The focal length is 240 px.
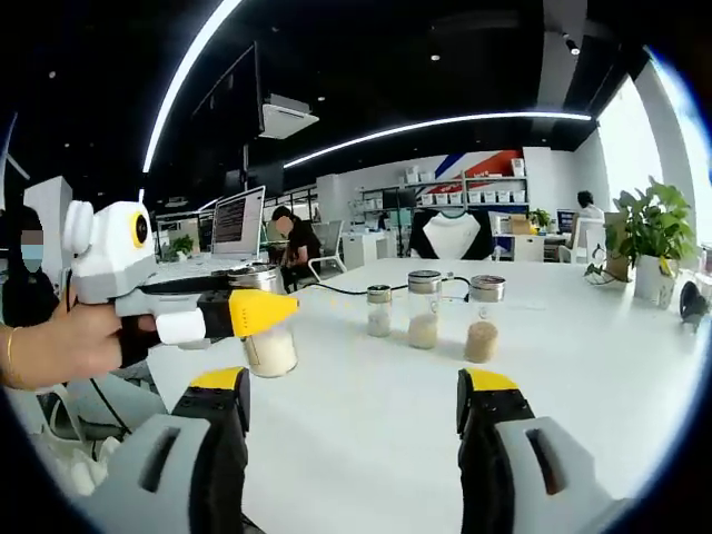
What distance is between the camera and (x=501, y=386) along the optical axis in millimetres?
73

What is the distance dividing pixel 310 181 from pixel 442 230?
5274 mm

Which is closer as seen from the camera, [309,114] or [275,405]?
[275,405]

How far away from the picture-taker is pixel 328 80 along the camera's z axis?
2241mm

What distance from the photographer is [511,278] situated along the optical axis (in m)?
0.664

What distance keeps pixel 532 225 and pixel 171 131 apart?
5100 mm

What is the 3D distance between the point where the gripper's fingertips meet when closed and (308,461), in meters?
0.144

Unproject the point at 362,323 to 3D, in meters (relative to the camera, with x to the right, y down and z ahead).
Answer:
(0.019, 0.120, 0.484)

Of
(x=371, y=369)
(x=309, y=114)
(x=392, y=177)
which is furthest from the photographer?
(x=392, y=177)

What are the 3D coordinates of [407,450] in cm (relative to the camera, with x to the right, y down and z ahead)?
(5.2, 17.6, 16.8)

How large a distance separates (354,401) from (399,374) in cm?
7.9

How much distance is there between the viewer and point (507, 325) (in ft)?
1.236

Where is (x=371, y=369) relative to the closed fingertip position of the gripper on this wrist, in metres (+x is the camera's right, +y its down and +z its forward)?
(0.015, 0.096, 0.190)

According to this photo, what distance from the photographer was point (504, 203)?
3.780 meters

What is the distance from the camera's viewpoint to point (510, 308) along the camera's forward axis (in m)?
0.447

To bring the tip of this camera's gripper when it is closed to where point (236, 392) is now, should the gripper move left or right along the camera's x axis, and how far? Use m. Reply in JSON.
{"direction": "left", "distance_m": 0.065}

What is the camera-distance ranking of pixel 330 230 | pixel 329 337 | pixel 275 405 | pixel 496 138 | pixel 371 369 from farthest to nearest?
pixel 496 138
pixel 330 230
pixel 329 337
pixel 371 369
pixel 275 405

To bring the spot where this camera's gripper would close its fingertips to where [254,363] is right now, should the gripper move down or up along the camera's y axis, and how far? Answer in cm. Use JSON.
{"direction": "down", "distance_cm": 2.3}

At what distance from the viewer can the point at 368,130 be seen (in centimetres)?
388.5

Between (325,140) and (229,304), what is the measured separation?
15.369ft

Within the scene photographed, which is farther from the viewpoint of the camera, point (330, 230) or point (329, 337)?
point (330, 230)

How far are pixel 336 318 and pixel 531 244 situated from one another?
2.573 meters

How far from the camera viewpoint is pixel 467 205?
168.73 inches

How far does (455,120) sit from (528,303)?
3617 millimetres

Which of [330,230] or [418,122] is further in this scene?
[418,122]

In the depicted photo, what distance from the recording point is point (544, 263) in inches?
32.02

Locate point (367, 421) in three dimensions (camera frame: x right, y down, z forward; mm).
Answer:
(16, 170, 217)
